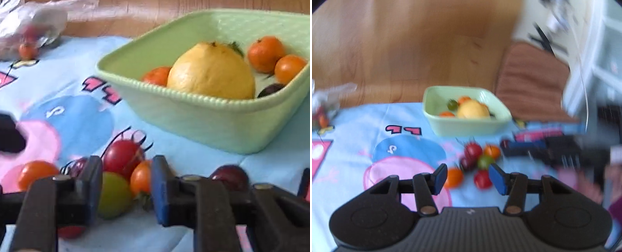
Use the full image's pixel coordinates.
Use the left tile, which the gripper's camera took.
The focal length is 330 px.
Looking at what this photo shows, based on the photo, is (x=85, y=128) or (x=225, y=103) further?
(x=85, y=128)

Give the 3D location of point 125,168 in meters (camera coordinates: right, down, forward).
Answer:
(-0.019, 0.028, 0.215)

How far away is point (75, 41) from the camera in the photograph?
539 mm

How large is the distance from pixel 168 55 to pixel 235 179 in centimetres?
19.0

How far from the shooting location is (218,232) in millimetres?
71

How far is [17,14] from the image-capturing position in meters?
0.50

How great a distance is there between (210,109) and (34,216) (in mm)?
142

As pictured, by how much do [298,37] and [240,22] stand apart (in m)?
0.07

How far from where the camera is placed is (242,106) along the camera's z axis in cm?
18.1

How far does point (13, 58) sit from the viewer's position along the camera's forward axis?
52.7 centimetres

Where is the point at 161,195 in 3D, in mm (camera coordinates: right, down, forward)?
(2, 22, 106)

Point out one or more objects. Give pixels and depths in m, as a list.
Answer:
- green bowl [222, 120]: 0.201 m

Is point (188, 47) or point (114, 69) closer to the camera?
point (114, 69)

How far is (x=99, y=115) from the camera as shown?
0.31 m

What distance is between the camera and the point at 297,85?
0.622 ft

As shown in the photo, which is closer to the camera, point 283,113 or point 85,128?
point 283,113

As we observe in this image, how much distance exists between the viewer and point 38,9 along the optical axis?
19.83 inches

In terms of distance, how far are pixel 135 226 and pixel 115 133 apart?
10.5cm
